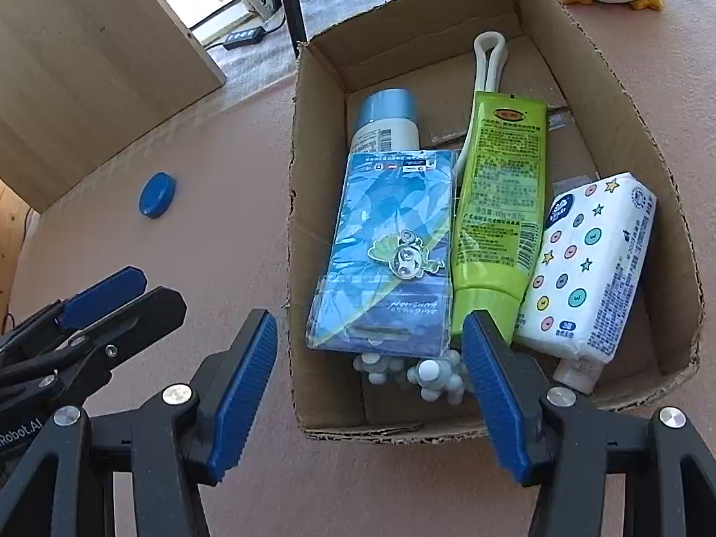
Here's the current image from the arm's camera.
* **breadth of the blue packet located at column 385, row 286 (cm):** 5.5
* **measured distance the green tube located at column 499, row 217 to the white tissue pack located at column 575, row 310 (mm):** 64
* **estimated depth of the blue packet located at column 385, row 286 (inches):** 6.6
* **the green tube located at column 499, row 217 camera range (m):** 0.179
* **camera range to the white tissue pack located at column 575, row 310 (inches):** 4.9
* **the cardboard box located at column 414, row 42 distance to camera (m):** 0.272
